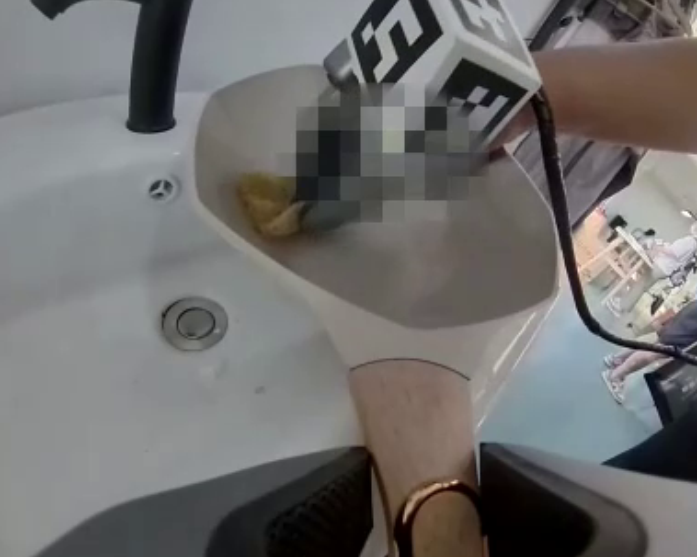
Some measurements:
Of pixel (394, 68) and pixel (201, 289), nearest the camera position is pixel (394, 68).
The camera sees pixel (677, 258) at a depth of 177.3 cm.
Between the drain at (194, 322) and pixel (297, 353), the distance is 10.1 cm.
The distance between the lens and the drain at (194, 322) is 25.2 cm.
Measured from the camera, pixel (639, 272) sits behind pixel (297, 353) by 185.1 cm.
